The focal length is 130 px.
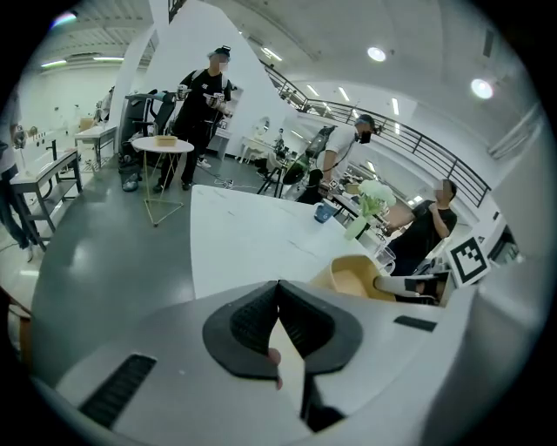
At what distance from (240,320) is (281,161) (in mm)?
2407

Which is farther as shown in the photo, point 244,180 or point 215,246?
point 244,180

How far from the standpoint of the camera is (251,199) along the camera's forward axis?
44.6cm

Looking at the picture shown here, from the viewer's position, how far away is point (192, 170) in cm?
153.9

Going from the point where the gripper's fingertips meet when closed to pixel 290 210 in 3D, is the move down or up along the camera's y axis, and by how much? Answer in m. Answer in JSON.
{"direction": "up", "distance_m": 0.086}

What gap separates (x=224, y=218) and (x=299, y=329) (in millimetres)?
287

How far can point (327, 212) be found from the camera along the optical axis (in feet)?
1.726

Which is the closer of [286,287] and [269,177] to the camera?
[286,287]

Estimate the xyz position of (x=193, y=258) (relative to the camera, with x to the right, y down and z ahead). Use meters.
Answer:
(-0.138, 0.066, 0.191)

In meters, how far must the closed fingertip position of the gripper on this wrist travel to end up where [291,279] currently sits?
0.160

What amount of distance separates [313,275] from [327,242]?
0.641 ft

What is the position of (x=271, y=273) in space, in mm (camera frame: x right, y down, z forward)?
(-11, 108, 241)

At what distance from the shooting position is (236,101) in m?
2.587

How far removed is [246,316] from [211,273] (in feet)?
0.494

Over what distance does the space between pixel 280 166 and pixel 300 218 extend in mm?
1815

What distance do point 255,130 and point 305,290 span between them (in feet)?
14.374

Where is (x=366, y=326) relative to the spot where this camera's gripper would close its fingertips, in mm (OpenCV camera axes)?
(34, -3, -67)

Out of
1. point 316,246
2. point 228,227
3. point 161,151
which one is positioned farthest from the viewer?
point 161,151

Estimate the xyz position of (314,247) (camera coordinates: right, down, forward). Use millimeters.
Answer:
(116, 90, 386)

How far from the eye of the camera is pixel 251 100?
2.791m

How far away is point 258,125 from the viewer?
11.258 ft

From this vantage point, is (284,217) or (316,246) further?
(284,217)

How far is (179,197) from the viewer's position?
4.454 feet

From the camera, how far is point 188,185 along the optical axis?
1550 millimetres

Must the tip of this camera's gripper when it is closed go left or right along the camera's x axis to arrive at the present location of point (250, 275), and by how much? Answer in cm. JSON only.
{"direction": "left", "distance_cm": 5.4}

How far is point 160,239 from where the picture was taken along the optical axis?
858 millimetres

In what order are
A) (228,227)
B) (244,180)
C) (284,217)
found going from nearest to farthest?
1. (228,227)
2. (284,217)
3. (244,180)
